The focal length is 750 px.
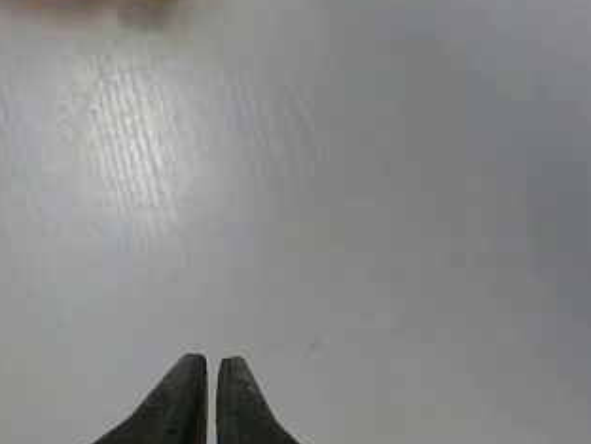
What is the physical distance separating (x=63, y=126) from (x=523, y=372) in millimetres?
225

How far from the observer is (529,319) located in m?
0.34

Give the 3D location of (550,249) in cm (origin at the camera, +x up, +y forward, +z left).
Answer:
(-1.3, 34.3, -11.4)

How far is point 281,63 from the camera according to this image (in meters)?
0.33

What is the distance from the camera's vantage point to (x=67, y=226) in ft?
0.97

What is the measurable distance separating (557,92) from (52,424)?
267 millimetres

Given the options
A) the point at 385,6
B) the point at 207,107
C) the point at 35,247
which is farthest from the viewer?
the point at 385,6

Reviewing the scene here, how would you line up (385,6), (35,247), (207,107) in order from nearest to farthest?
1. (35,247)
2. (207,107)
3. (385,6)

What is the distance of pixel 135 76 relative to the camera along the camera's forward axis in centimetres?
31.0

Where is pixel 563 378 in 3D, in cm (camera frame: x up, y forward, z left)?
(-7.0, 33.6, -11.9)

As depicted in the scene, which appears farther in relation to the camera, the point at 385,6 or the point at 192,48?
the point at 385,6

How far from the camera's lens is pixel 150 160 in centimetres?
30.7

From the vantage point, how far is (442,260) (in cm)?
33.1

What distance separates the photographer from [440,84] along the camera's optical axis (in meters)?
0.34

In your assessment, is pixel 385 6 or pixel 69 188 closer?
pixel 69 188

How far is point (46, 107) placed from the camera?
0.30 metres

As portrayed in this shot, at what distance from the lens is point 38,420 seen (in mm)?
283

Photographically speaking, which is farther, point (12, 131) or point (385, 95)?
point (385, 95)

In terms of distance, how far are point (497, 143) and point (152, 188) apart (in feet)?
0.51

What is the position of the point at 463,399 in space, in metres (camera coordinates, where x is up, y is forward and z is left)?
(-0.077, 0.324, -0.073)

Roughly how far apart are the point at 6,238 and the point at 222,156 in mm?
94

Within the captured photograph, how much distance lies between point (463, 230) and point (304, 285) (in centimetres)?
7.6
